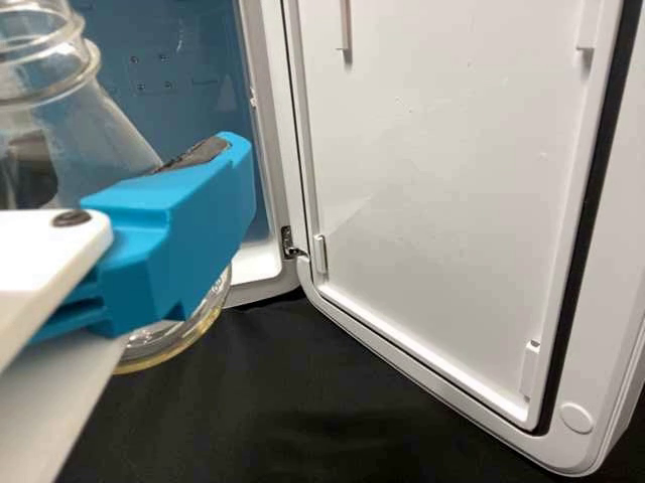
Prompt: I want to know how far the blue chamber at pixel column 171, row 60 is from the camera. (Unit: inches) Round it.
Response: 20 in

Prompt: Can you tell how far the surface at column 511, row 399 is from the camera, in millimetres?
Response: 253 mm

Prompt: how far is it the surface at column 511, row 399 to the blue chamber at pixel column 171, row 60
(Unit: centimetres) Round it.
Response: 49 cm

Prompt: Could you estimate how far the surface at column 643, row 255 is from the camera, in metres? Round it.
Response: 0.17 m

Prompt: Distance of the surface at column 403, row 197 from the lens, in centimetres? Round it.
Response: 27 cm

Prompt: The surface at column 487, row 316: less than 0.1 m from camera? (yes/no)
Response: no

